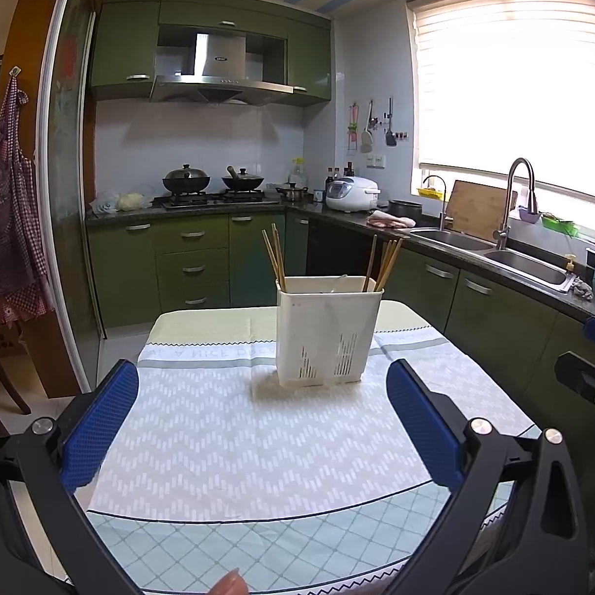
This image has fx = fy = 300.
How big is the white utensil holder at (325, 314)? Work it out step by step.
Actual size ~ 16.4 cm
Edges: (329, 276), (329, 384)
Size in the image = 384 - 276 = 108 px
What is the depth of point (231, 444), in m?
0.333
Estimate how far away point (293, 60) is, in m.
1.799
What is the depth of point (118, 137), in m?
1.865
